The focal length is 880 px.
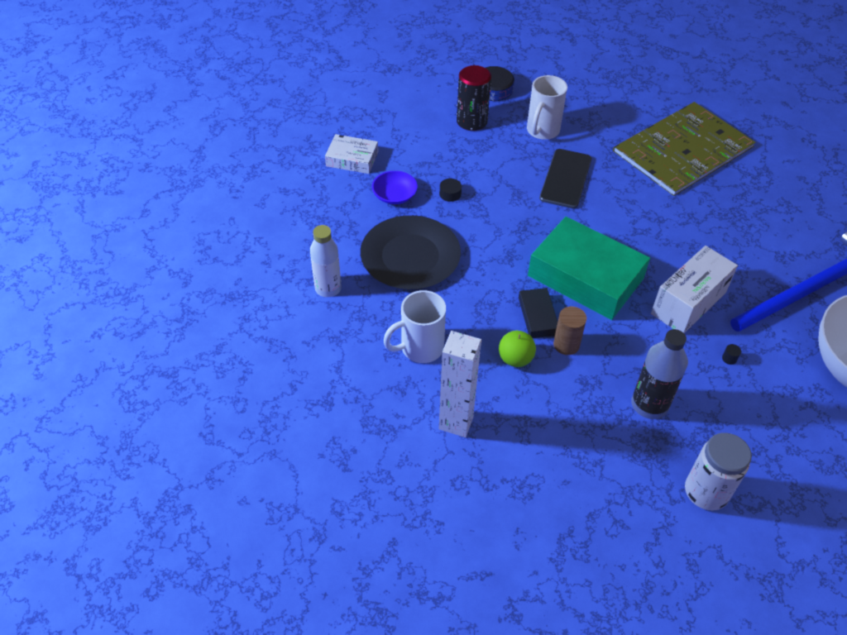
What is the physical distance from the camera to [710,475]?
1237 millimetres

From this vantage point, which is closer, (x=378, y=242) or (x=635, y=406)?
(x=635, y=406)

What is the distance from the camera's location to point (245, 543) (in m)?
1.266

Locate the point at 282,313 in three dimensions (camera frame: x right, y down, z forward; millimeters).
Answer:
(-246, -6, 1531)

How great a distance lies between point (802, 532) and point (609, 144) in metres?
0.876

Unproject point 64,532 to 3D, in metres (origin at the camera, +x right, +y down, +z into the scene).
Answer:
(-0.521, 0.312, 1.273)

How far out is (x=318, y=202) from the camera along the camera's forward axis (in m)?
1.703

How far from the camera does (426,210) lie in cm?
169.3

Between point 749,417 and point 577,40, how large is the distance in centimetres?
104.5

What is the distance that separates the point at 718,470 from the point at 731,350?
0.304 m

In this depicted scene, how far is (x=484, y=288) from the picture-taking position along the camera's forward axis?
1572 mm

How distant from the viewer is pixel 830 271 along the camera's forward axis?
157.2 cm

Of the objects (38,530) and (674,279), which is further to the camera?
(674,279)

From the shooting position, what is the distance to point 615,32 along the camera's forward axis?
6.791 feet

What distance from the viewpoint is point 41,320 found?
1515 mm

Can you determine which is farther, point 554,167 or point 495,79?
point 495,79

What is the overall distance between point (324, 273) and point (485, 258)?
30.6 cm
